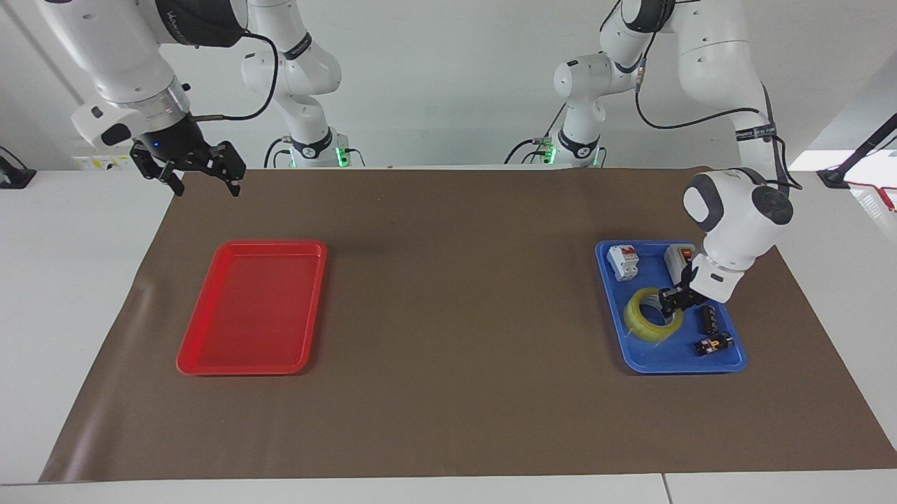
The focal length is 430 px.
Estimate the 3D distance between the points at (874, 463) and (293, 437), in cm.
110.3
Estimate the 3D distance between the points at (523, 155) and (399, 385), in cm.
90.8
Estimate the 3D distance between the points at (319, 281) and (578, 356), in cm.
60.2
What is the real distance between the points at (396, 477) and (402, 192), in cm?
71.3
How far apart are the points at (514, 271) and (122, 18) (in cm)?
83.3
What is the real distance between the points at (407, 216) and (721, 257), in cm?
71.4
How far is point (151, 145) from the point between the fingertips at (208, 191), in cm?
14.4
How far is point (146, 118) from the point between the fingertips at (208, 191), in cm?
19.6
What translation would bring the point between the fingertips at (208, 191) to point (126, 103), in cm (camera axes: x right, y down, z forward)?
1.6, -7.7, -20.4
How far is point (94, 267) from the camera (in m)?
1.027
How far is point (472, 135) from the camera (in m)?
1.943
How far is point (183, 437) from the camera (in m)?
0.811
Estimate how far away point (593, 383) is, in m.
0.887
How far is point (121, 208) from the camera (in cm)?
113.9
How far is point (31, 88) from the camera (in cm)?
164.5
